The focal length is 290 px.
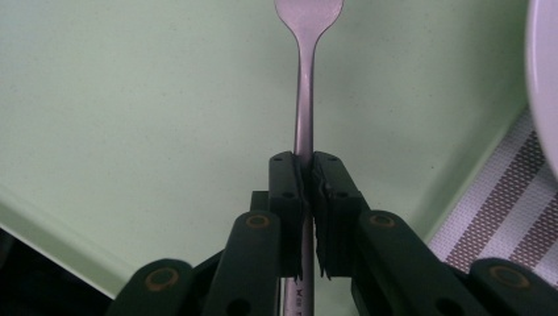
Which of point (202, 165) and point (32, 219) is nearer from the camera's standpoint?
point (202, 165)

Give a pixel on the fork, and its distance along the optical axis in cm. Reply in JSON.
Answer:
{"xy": [303, 99], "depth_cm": 9.3}

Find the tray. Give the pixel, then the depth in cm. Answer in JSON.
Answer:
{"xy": [132, 99], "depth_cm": 16.4}

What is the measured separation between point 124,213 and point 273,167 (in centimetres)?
13.4

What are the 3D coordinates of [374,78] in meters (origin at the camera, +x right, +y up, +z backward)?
(0.045, 0.038, -0.135)

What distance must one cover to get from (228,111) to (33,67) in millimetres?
130

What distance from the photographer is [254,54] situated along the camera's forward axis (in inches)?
5.72

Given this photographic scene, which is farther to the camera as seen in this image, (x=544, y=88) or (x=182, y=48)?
(x=182, y=48)

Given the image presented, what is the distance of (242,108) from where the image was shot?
15.1 centimetres

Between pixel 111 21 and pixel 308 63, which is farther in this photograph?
pixel 111 21

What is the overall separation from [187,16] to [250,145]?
0.075 m

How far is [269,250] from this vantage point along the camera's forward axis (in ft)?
0.198

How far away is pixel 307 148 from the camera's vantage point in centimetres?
9.6

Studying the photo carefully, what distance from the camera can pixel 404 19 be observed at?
0.128m

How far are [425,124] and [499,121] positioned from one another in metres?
0.028

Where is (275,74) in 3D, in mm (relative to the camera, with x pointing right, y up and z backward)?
(-1, 42, -145)

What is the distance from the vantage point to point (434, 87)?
0.130 meters

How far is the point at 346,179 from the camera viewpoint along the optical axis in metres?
0.083

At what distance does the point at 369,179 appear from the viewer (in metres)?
0.143
